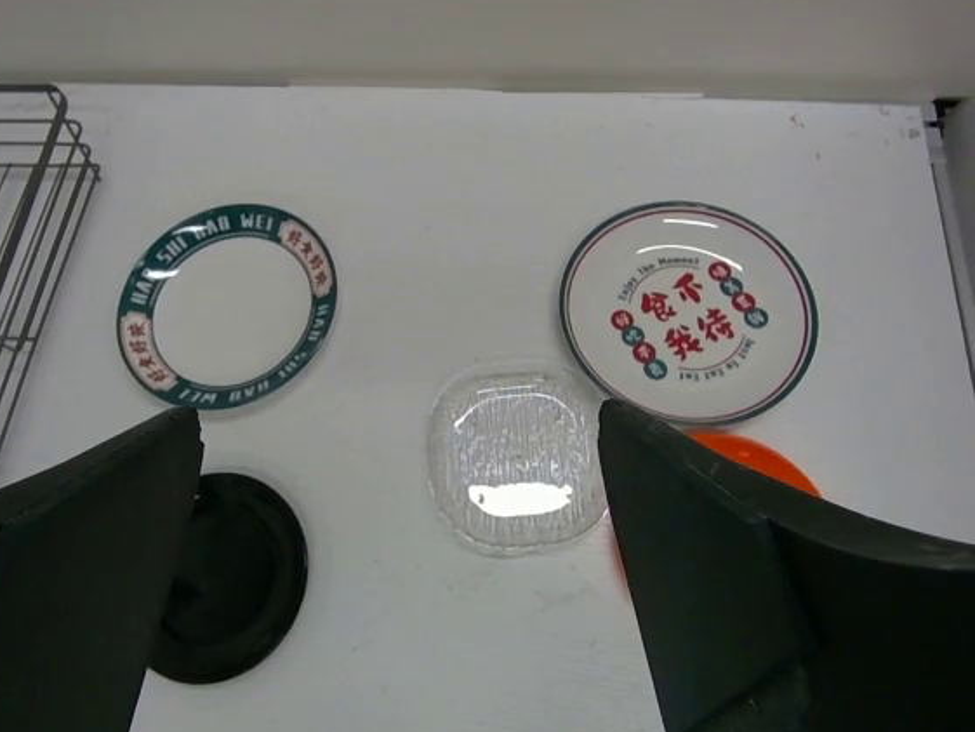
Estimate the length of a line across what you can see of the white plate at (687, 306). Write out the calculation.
Actual size ≈ 20.5 cm
Opposite edges: (572, 256), (808, 367)
Apparent size = √((808 − 572)² + (367 − 256)²) = 261 px
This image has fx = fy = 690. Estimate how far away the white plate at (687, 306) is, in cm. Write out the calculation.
Depth = focal length × actual size / apparent size = 690 × 20.5 / 261 = 54.2 cm
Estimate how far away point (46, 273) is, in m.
0.655
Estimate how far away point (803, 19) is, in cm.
56.9
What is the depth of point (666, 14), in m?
0.584
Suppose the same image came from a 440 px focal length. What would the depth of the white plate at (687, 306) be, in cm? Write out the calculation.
Depth = focal length × actual size / apparent size = 440 × 20.5 / 261 = 34.6 cm
